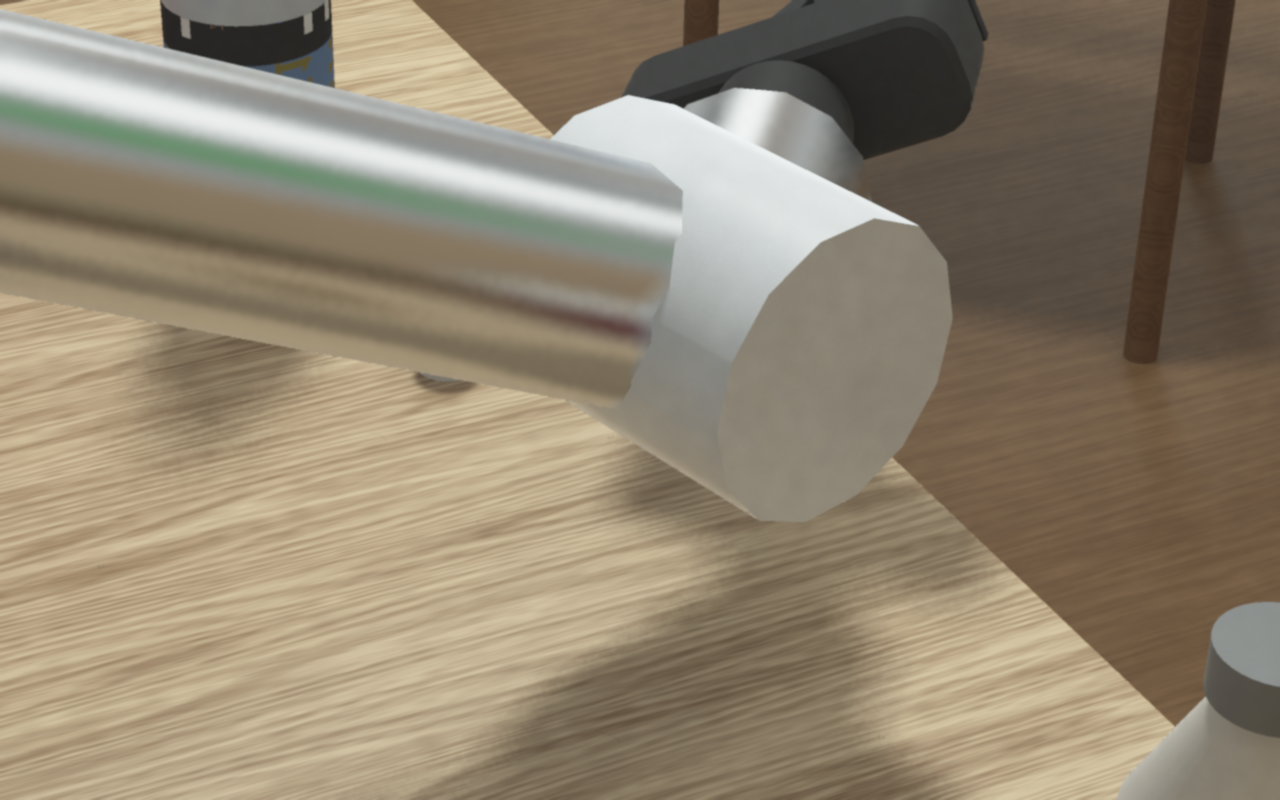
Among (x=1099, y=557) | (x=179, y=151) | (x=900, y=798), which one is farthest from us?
(x=1099, y=557)

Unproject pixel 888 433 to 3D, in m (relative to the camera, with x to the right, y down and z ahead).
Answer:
(0.070, 0.009, 0.763)

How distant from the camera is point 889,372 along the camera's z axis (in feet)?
2.464

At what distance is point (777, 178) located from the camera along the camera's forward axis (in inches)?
28.97

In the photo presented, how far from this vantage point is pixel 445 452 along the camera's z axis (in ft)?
3.012

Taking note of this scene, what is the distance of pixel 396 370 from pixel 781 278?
0.949 feet

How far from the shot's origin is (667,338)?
0.717 metres

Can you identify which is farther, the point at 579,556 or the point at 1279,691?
the point at 579,556

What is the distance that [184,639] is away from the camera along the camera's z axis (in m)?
0.826

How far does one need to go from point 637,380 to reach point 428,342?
60 mm

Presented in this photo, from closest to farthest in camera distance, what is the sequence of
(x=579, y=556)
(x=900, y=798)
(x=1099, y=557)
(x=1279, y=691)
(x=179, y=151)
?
(x=1279, y=691) → (x=179, y=151) → (x=900, y=798) → (x=579, y=556) → (x=1099, y=557)

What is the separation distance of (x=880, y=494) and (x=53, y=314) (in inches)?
12.40

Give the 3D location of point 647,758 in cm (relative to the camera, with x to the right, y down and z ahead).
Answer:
(0.2, 10.4, 78.2)

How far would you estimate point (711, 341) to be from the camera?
0.707 metres

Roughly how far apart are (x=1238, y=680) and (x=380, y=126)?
0.266 meters

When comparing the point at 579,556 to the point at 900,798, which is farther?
the point at 579,556

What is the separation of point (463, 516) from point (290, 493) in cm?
5.9

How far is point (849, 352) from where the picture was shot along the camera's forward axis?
2.410 ft

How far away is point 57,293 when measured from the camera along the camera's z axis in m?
0.670

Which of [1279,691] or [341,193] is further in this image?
[341,193]

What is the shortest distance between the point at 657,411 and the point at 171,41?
308mm

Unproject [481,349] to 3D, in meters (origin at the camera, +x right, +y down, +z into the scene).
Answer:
(-0.042, -0.013, 0.710)

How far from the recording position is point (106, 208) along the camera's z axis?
65.3 cm
